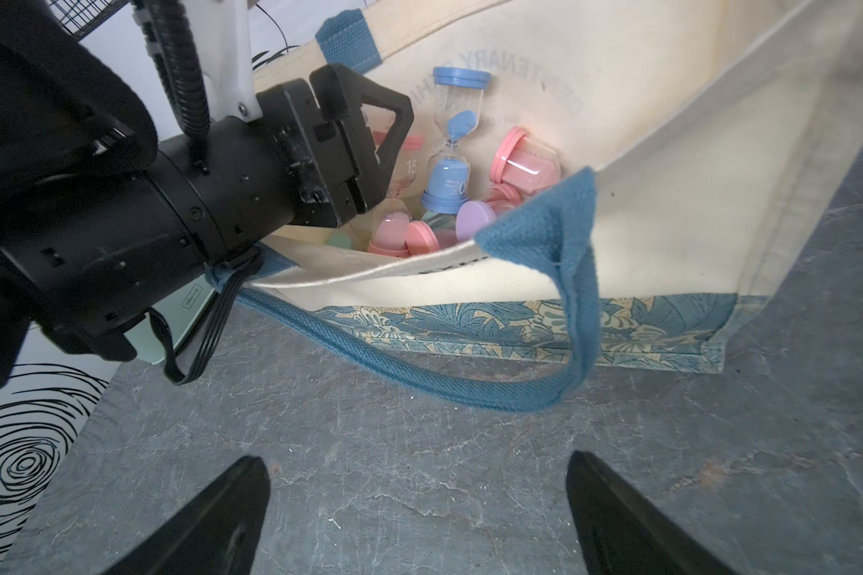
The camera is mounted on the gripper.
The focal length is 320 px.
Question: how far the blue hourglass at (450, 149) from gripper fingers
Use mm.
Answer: Roughly 246 mm

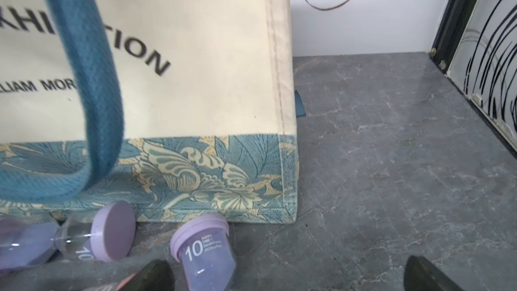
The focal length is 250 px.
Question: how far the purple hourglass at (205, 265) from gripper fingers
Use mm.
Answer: Roughly 100 mm

